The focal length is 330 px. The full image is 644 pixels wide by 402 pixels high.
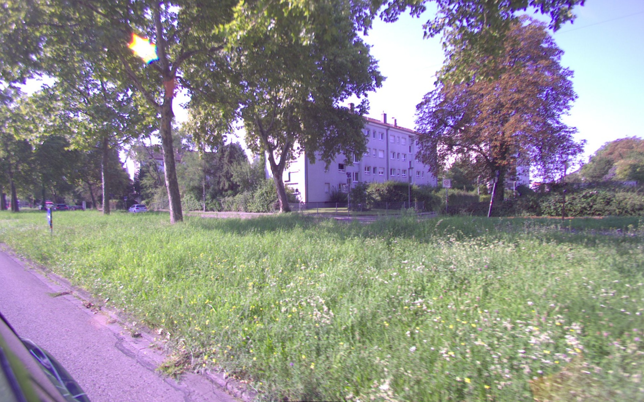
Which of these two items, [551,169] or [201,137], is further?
[201,137]

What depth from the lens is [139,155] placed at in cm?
6013

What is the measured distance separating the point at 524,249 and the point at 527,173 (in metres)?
23.0

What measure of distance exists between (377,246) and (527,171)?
23637mm

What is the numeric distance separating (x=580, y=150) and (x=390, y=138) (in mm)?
36472

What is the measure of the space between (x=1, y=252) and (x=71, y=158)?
46706 millimetres

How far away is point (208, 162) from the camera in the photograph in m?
46.9

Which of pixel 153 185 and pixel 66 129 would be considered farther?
pixel 153 185

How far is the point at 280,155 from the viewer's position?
3609 cm

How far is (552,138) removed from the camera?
22074mm

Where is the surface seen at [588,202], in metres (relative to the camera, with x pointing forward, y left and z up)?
(19.41, -15.76, -0.16)

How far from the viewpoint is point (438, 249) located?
549 cm

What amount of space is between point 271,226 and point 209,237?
3.41m

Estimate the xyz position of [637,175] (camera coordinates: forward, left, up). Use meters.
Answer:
(26.46, -25.36, 1.89)

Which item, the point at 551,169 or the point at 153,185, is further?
the point at 153,185

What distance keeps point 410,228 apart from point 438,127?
1769 centimetres

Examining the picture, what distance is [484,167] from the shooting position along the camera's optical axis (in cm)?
2452

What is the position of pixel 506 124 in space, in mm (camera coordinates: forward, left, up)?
(20671, -11728, 4552)

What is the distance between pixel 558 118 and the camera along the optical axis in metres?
23.0

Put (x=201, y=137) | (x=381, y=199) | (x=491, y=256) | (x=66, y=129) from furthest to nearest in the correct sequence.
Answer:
(x=381, y=199) → (x=201, y=137) → (x=66, y=129) → (x=491, y=256)

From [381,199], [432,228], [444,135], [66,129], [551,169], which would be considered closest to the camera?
[432,228]

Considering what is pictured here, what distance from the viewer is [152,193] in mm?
63423

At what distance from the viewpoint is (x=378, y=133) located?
54175 millimetres
